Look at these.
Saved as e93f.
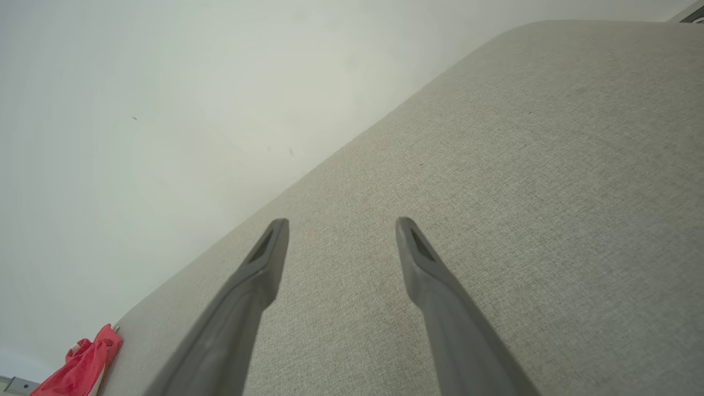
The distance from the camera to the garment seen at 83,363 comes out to 36.7 cm.
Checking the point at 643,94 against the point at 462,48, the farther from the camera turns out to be the point at 462,48.
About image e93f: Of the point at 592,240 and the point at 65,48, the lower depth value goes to the point at 592,240.
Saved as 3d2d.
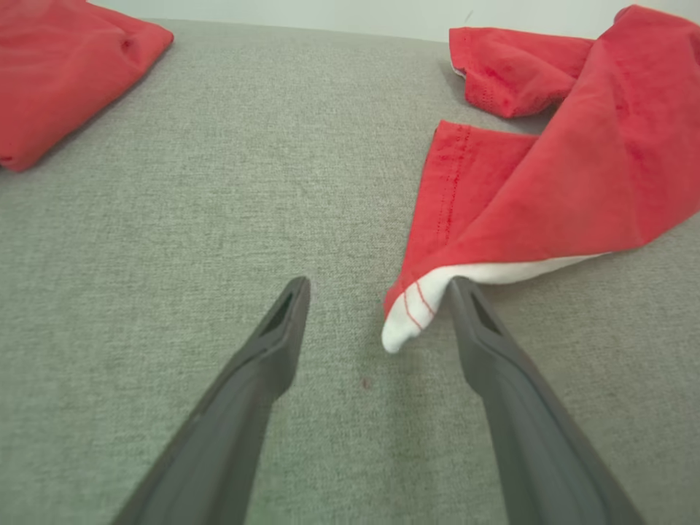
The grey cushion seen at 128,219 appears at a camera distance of 14.7 cm.
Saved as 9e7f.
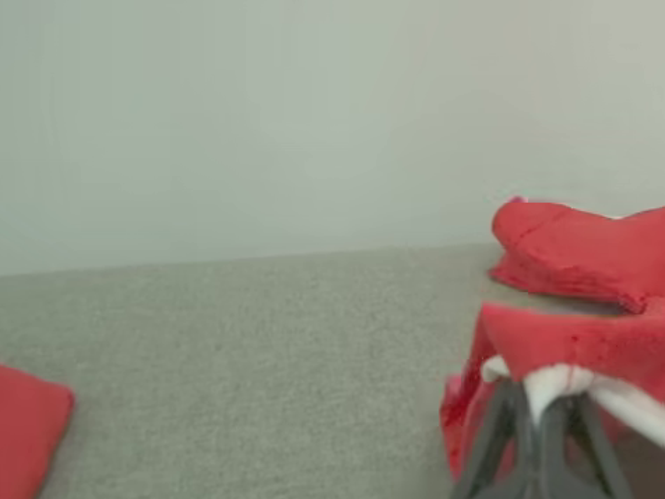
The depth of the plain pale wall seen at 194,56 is 45.1 cm.
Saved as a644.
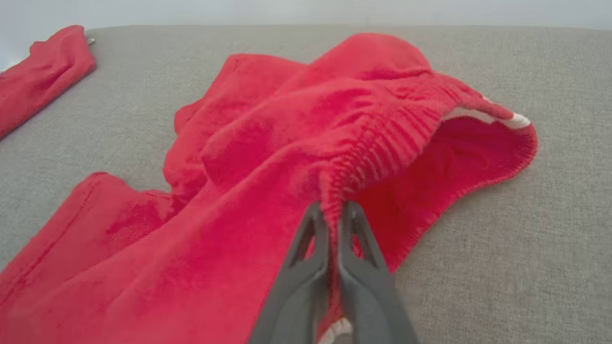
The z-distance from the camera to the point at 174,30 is 46.0 cm.
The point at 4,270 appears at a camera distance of 24.8 cm.
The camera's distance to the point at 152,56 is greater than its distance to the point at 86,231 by 16.3 cm.
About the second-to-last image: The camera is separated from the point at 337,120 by 46.9 cm.
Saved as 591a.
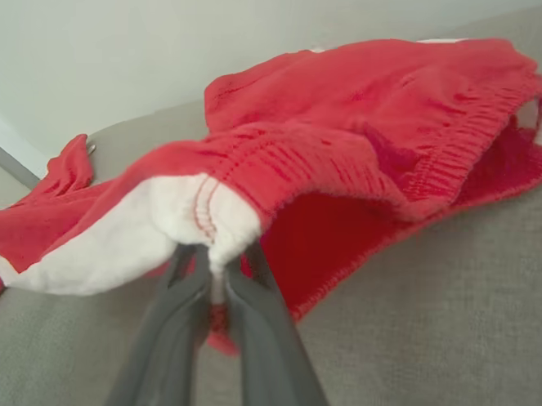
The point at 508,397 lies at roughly 12.1 cm from the camera.
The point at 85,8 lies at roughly 58.6 cm from the camera.
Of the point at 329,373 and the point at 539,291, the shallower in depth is the point at 539,291.
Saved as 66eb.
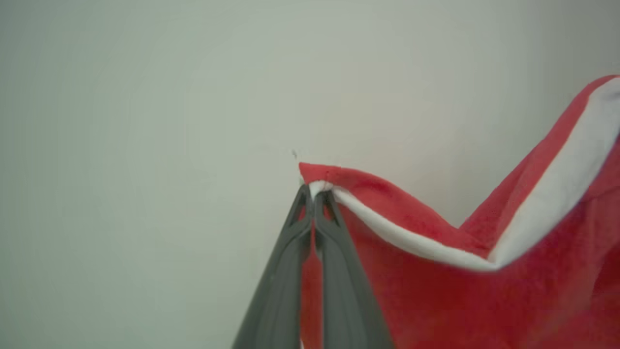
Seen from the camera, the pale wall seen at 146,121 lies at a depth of 20.1 cm.
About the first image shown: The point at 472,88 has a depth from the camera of 30.6 cm.
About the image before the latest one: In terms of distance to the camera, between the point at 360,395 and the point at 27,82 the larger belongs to the point at 27,82.
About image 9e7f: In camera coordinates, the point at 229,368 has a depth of 26.0 cm.
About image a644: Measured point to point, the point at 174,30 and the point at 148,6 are 29.9 cm apart.
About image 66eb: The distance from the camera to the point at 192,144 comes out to 21.4 cm.
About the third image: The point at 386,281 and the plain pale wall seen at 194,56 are 21.1 cm apart.
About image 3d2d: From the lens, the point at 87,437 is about 10.1 cm away.
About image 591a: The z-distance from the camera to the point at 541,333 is 12.3 cm.
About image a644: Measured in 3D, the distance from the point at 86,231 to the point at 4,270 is 5.2 cm.
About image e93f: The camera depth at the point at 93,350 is 38.5 cm.
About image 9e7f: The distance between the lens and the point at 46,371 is 27.1 cm.
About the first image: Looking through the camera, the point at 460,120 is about 27.5 cm away.
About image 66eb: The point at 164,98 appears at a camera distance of 20.3 cm.
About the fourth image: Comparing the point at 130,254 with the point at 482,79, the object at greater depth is the point at 482,79.
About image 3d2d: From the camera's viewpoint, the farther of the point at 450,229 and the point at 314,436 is the point at 450,229.
